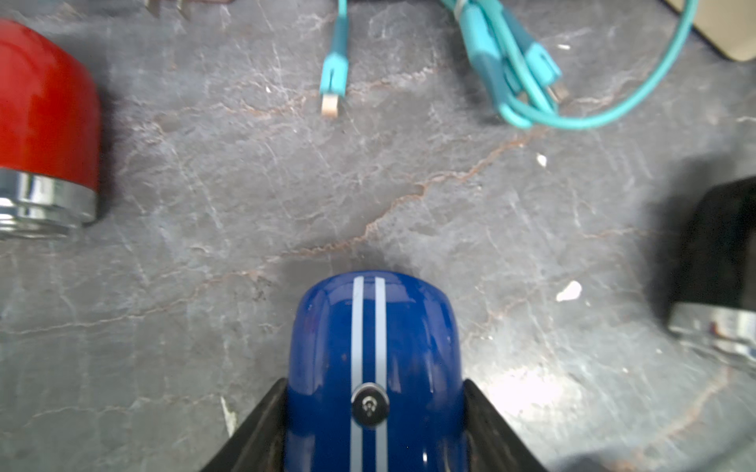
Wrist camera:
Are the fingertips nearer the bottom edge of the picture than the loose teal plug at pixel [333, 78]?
Yes
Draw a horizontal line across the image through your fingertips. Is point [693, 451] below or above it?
Below
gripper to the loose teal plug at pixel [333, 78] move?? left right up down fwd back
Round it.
Left: 2 centimeters; up: 9 centimeters; forward: 7 centimeters
